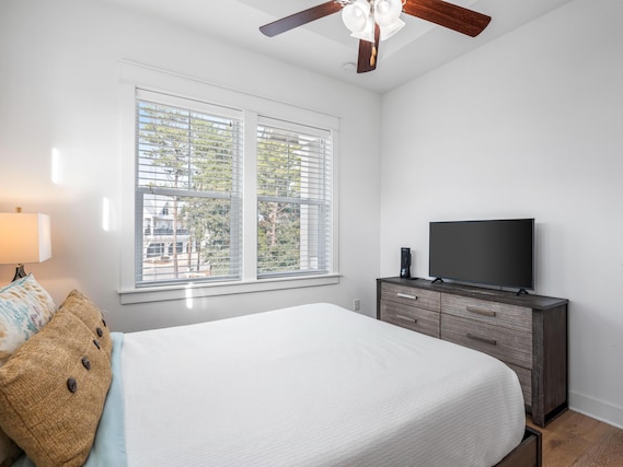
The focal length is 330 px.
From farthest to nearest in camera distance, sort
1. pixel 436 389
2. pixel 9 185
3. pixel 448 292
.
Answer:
pixel 448 292
pixel 9 185
pixel 436 389

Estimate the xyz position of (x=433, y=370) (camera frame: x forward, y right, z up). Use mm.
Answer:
(1321, 495, -556)

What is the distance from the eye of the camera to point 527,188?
8.37 ft

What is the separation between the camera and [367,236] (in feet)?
12.3

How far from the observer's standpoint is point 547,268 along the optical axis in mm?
2398

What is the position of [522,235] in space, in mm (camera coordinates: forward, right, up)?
(2399, 1573, -17)

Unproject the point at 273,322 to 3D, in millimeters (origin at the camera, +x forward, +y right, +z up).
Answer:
(2020, -233, -544)

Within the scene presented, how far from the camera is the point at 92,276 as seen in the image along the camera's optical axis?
234 centimetres

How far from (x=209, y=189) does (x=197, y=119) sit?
1.92 feet

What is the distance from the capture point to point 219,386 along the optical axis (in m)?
1.22

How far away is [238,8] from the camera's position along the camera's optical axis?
94.3 inches

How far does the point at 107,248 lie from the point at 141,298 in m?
0.43

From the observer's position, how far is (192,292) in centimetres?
268

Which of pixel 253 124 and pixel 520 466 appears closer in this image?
pixel 520 466

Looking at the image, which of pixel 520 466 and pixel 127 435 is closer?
pixel 127 435

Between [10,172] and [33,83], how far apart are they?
23.7 inches

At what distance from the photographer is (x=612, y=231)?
2103 millimetres

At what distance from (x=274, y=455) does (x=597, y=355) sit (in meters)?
2.43

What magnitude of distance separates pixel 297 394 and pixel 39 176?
2221mm

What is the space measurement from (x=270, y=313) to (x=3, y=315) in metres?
1.44

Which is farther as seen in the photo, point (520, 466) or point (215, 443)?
point (520, 466)

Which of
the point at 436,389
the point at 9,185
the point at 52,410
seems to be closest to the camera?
the point at 52,410

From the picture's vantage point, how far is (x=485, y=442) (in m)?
1.18
